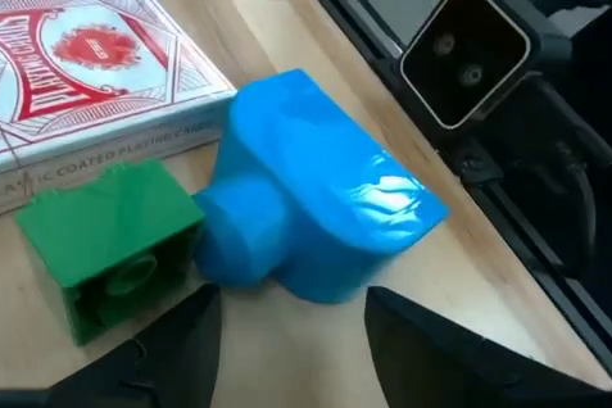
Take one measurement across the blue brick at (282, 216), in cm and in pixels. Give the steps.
Actual size: about 6.0 cm
Opposite edges: (219, 283), (364, 131)
Size in the image = sqrt((364 - 219)^2 + (283 - 131)^2) = 210 px
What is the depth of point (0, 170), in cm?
9.8
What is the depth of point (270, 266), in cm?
10.6
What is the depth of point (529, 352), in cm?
13.8
